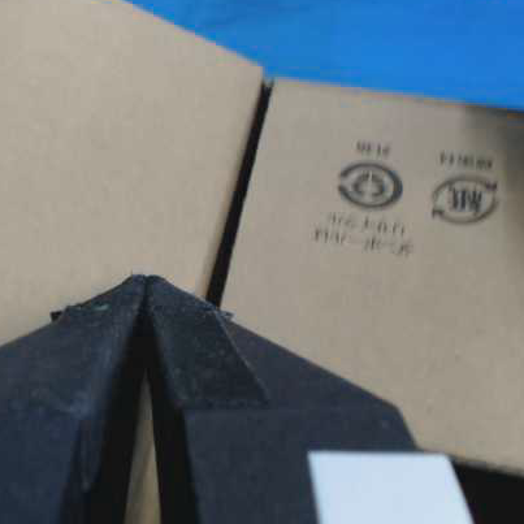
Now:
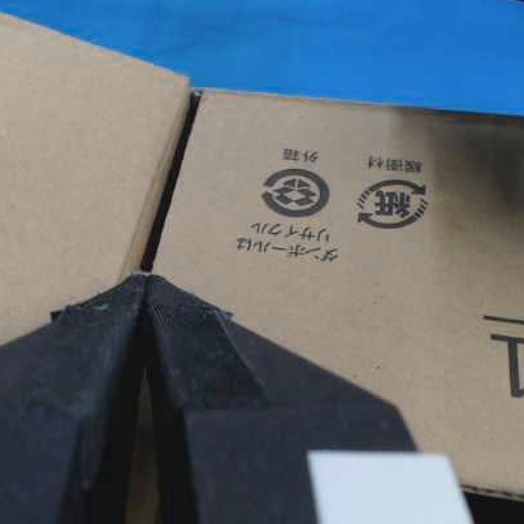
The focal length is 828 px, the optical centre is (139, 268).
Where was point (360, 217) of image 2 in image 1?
[434, 213]
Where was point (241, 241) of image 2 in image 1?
[317, 232]
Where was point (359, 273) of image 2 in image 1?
[429, 264]
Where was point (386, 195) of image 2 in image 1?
[459, 192]
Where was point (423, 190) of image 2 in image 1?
[494, 188]
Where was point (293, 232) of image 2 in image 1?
[368, 225]
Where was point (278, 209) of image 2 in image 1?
[353, 203]
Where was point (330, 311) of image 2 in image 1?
[402, 299]
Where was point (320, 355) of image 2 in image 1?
[393, 339]
